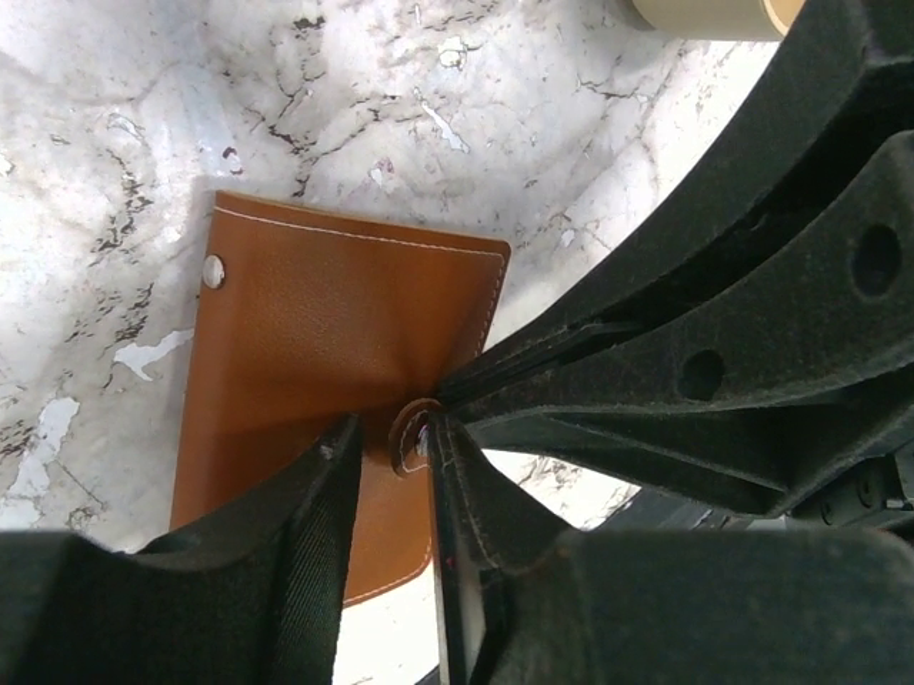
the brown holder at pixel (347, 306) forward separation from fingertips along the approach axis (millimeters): 12
